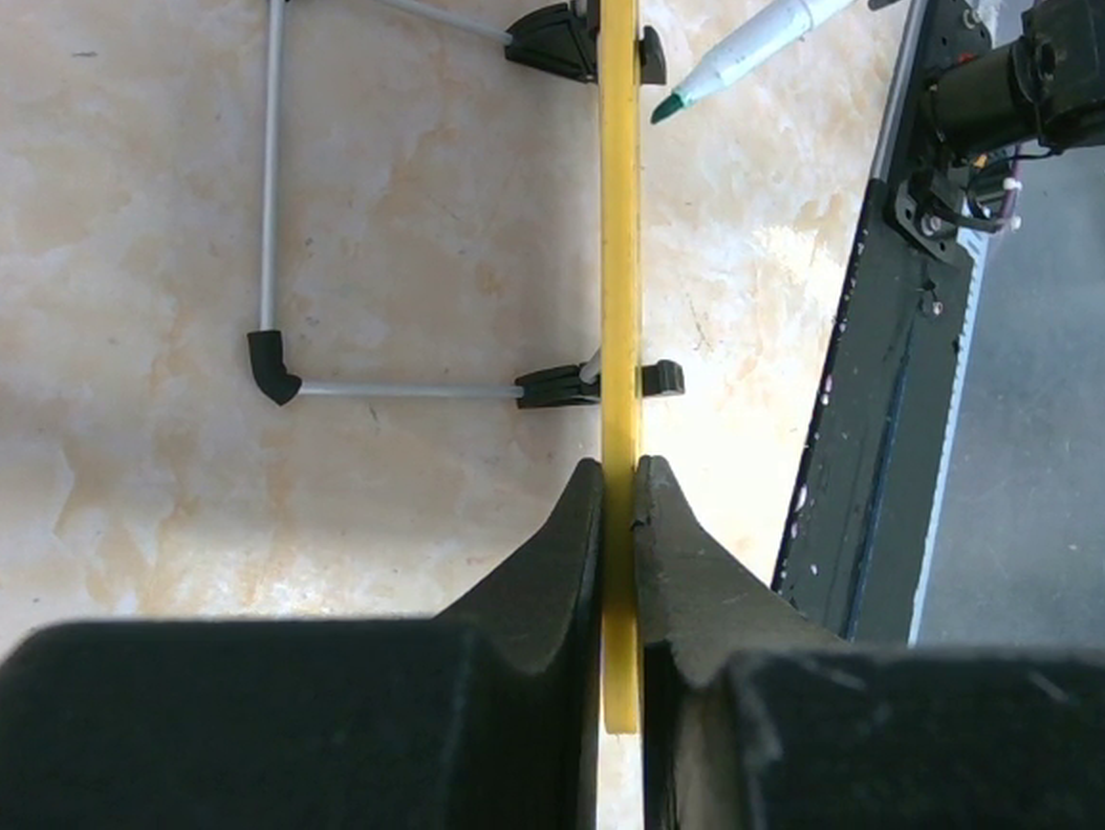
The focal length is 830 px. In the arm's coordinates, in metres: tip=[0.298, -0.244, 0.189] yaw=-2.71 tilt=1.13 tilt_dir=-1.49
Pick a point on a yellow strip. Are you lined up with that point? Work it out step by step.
Yellow strip: pixel (618, 35)
Where the gripper would land, going straight down: (329, 484)
Offset right in the picture ≈ -0.011 m (measured in the arm's xy plane; from this camera angle, the point appears right of the landing spot)
Offset up in the picture ≈ 0.077 m
Picture right, in the arm's axes = (cos(yaw), sin(yaw)) = (cos(-2.71), sin(-2.71)) = (-0.908, -0.418)
Picture up, in the arm's axes = (-sin(yaw), cos(yaw)) = (0.418, -0.908)
Move = offset right * picture right + offset up * picture up = -0.011 * (-0.908, -0.418) + 0.077 * (0.418, -0.908) = (0.042, -0.065) m
Target = tip + move = (0.298, -0.244) + (0.042, -0.065) = (0.340, -0.309) m
Distance to move = sqrt(0.042^2 + (-0.065)^2) = 0.077 m
Lined up (within 0.02 m)? 0.077 >= 0.02, so no
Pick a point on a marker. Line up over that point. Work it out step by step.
Marker: pixel (809, 6)
Where the gripper would land, going straight down: (329, 484)
Offset right in the picture ≈ 0.026 m
Offset up in the picture ≈ 0.089 m
Picture right, in the arm's axes = (cos(yaw), sin(yaw)) = (cos(-2.71), sin(-2.71)) = (-0.908, -0.418)
Picture up, in the arm's axes = (-sin(yaw), cos(yaw)) = (0.418, -0.908)
Move = offset right * picture right + offset up * picture up = 0.026 * (-0.908, -0.418) + 0.089 * (0.418, -0.908) = (0.014, -0.092) m
Target = tip + move = (0.298, -0.244) + (0.014, -0.092) = (0.312, -0.336) m
Distance to move = sqrt(0.014^2 + (-0.092)^2) = 0.093 m
Lined up before moving (within 0.02 m)? 0.093 >= 0.02, so no
